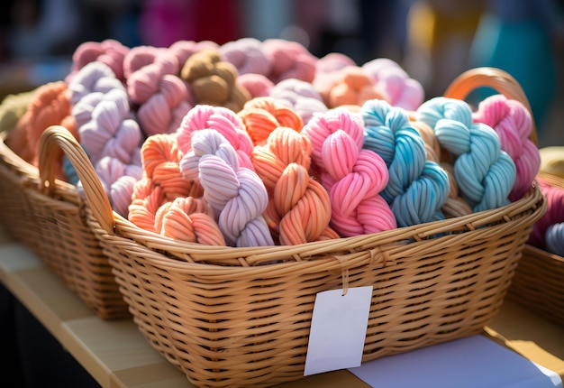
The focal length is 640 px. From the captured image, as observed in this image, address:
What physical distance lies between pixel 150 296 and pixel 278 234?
17 centimetres

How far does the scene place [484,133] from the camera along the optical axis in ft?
2.70

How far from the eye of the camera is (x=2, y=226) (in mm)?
1262

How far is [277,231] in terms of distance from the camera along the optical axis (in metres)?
0.76

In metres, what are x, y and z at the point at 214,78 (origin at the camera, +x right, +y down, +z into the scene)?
(-0.10, -0.18, 1.00)

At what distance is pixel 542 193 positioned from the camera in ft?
2.91

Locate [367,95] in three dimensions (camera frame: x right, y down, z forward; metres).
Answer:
(0.14, -0.16, 1.04)

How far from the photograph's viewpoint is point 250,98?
1.03 metres

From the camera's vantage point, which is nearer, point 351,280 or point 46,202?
point 351,280

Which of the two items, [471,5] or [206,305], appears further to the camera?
[471,5]

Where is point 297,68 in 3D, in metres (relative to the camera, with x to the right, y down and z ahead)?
(0.03, -0.23, 1.17)

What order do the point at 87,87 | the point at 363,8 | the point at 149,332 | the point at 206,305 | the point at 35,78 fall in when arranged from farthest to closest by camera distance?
the point at 363,8 > the point at 35,78 > the point at 87,87 > the point at 149,332 > the point at 206,305

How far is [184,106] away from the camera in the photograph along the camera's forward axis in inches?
38.6

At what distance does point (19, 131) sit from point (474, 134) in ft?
2.56

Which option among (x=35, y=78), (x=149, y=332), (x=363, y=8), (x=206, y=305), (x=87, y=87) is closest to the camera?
(x=206, y=305)

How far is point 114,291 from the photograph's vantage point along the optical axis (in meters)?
0.91

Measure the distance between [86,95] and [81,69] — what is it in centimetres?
10

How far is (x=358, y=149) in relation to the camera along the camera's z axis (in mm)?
765

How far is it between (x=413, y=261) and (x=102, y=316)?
0.45 meters

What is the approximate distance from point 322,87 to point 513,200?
381mm

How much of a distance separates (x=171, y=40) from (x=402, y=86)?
275cm

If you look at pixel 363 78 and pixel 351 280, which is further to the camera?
pixel 363 78

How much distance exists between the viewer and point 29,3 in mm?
3957
